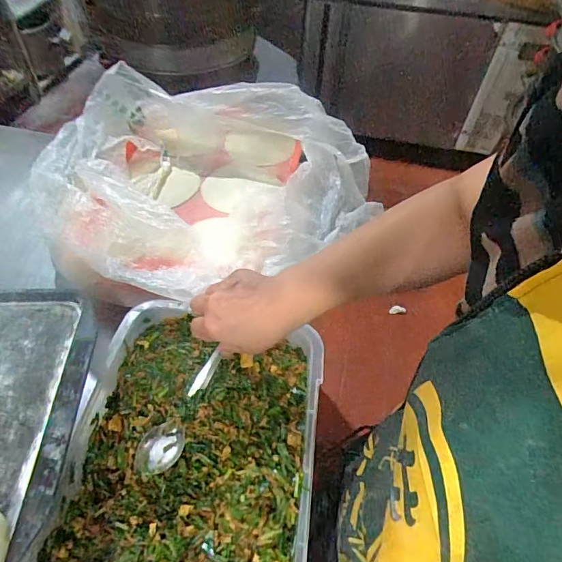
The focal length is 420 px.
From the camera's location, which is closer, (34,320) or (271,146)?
(34,320)

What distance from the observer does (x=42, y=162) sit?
0.652m

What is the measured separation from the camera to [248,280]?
1.403 feet

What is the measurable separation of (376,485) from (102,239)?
43.2 centimetres

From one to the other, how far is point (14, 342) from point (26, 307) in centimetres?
4.7

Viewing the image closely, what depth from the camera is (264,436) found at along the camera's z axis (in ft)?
1.475

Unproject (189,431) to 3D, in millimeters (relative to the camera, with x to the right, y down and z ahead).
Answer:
(-103, 170, 476)

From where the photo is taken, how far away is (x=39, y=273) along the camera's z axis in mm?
726

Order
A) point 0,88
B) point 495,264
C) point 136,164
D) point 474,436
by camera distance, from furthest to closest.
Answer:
1. point 0,88
2. point 136,164
3. point 495,264
4. point 474,436

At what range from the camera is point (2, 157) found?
36.82 inches

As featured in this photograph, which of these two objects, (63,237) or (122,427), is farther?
(63,237)

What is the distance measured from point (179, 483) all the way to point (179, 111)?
0.571 metres

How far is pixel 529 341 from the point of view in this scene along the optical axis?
0.202m

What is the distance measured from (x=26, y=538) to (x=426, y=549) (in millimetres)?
316

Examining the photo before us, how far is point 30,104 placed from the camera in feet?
7.896

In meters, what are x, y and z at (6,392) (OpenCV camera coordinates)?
(-0.278, 0.113, 0.428)

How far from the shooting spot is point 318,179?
0.661 meters

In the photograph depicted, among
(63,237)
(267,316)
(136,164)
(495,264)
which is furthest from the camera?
(136,164)

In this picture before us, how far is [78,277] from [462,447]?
21.78 inches

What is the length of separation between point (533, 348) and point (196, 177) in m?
0.623

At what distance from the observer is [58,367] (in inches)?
17.54

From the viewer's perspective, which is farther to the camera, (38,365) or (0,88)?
(0,88)

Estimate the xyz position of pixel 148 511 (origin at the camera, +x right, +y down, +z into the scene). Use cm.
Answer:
(-13.9, 24.2, 44.3)
